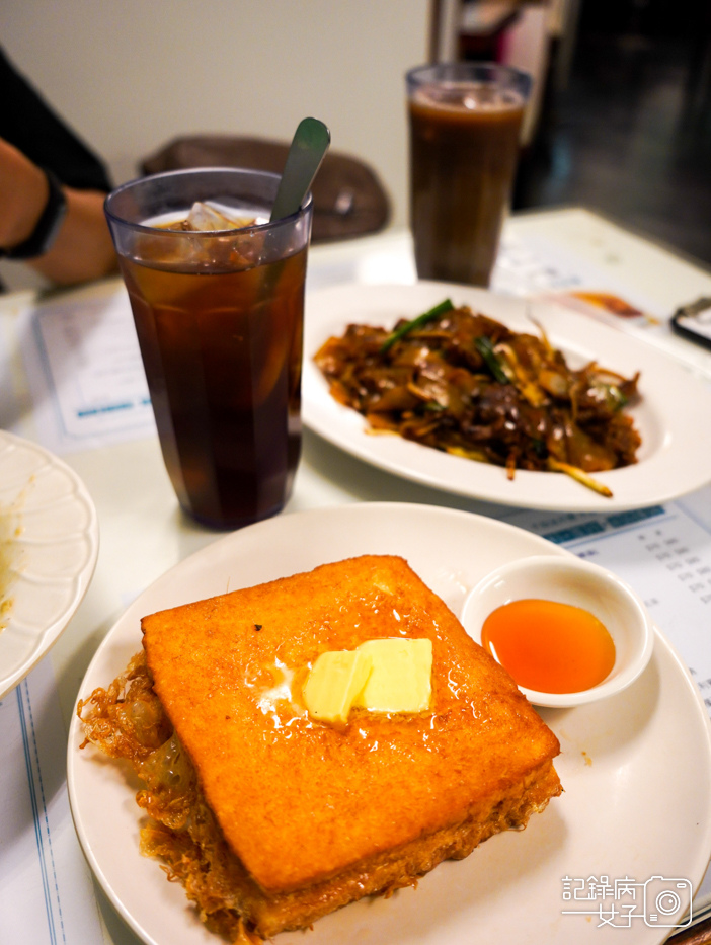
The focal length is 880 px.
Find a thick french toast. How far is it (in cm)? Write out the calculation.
Pixel: (354, 772)
Edge pixels: (145, 647), (522, 823)
Span in pixels = sqrt((522 - 145)^2 + (823 - 647)^2) = 416 px
Actual span: about 12.7 cm
Distance = focal length * actual span / span in pixels = 880 * 12.7 / 416 = 26.9 cm
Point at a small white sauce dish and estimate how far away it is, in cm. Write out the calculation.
Pixel: (576, 594)
Edge pixels: (487, 575), (651, 652)
Span in pixels = sqrt((651 - 487)^2 + (652 - 575)^2) = 181 px
Actual span: about 6.7 cm
Distance = focal length * actual span / span in pixels = 880 * 6.7 / 181 = 32.6 cm
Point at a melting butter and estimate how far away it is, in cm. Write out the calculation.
Pixel: (371, 680)
Edge pixels: (304, 694), (431, 665)
Span in pixels = sqrt((431 - 304)^2 + (694 - 665)^2) = 130 px
Actual span: about 4.1 cm
Distance = focal length * actual span / span in pixels = 880 * 4.1 / 130 = 27.8 cm
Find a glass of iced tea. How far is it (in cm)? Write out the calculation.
Pixel: (218, 332)
Edge pixels: (196, 168), (242, 524)
Span in pixels = sqrt((242 - 196)^2 + (524 - 168)^2) = 359 px
Actual span: about 13.8 cm
Distance = focal length * actual span / span in pixels = 880 * 13.8 / 359 = 33.8 cm
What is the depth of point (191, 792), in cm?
26.5
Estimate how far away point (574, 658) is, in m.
0.313
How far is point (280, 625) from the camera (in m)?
0.297
